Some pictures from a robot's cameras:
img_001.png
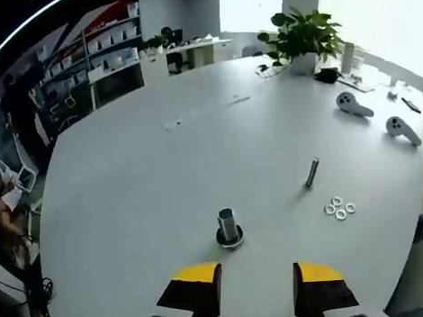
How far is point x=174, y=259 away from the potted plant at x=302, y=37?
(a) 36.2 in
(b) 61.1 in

a

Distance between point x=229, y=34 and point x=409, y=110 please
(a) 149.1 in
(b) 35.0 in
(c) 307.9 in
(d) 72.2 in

a

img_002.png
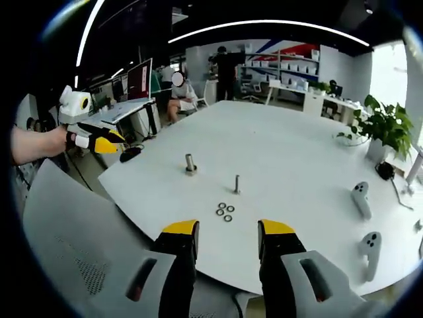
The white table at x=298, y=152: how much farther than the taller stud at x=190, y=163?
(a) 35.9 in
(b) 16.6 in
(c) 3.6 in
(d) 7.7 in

c

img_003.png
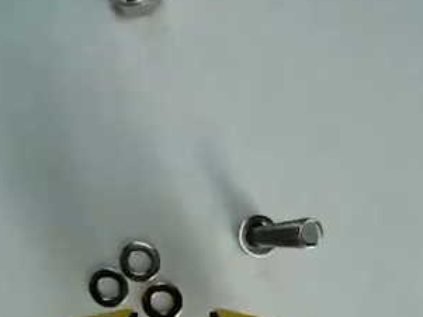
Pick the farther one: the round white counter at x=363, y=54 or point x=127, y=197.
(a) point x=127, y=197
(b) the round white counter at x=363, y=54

b

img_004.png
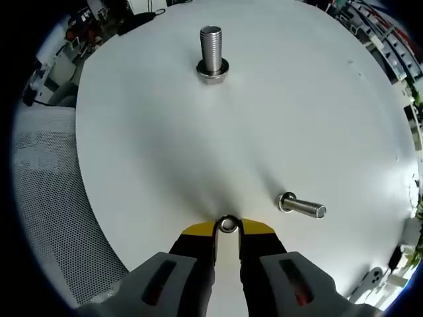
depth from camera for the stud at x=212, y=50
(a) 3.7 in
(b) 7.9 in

a

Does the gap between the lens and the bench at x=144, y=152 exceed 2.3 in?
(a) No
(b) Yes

b

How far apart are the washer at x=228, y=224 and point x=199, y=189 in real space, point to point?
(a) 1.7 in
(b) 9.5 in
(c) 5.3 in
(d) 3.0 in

a

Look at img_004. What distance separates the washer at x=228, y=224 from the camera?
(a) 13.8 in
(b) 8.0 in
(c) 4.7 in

c

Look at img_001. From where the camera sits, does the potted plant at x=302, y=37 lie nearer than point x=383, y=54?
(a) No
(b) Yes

b

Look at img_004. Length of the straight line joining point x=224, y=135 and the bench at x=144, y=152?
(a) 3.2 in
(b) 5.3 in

a

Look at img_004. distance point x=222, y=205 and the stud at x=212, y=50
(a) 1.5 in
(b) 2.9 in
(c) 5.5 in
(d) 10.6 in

c

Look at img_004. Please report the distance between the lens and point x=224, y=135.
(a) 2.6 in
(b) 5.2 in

b

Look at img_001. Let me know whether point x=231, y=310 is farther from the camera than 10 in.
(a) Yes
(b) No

b

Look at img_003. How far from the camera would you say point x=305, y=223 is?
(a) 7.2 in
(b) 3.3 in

b

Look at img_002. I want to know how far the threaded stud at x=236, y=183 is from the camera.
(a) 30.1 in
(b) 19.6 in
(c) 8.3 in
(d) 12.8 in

d

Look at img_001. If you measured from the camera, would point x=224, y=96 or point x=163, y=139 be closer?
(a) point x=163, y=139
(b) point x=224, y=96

a

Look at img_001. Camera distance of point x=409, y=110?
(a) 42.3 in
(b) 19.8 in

b

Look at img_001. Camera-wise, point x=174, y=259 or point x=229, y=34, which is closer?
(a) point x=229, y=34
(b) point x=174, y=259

b

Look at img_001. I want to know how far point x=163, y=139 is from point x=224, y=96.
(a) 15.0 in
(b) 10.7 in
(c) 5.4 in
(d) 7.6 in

b

